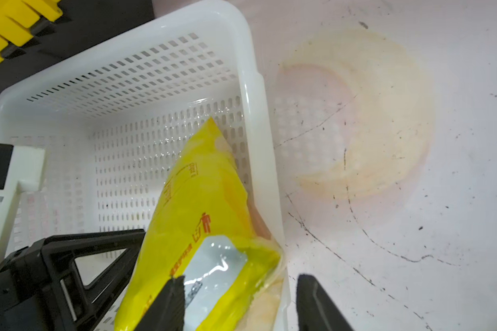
Input: State whether the basket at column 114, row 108 appears left or right of the gripper.
Output: Left
Input: Determine if the end effector, advanced 43 centimetres along its pointing direction, would still be short of the basket.
Output: Nope
